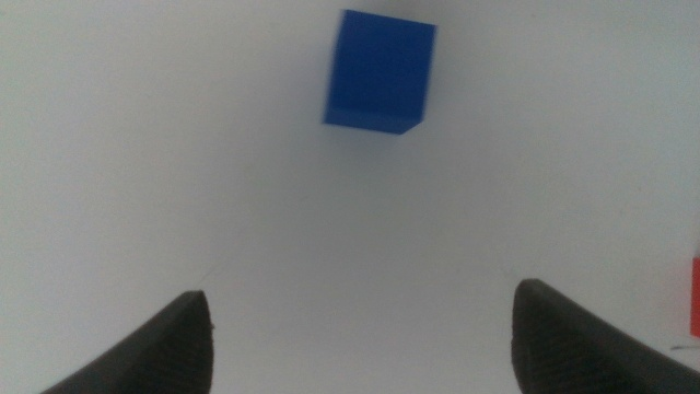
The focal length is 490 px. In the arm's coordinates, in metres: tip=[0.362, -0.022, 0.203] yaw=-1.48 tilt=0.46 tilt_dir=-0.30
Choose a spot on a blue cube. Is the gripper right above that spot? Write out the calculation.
Blue cube: pixel (377, 71)
Going straight down, the gripper lands at: (306, 269)
Error right in the image ≈ 0.033 m
Error up in the image ≈ 0.099 m
Image right, in the arm's axes = (cos(yaw), sin(yaw)) = (cos(-1.48), sin(-1.48)) = (0.091, -0.996)
Image up, in the arm's axes = (-sin(yaw), cos(yaw)) = (0.996, 0.091)
Move = error right × image right + error up × image up = 0.033 × (0.091, -0.996) + 0.099 × (0.996, 0.091) = (0.102, -0.024) m
Goal = tip + move = (0.362, -0.022) + (0.102, -0.024) = (0.464, -0.046) m
Length of the move = √(0.102² + (-0.024)²) = 0.105 m
Lined up (within 0.02 m)? 0.105 ≥ 0.02, so no
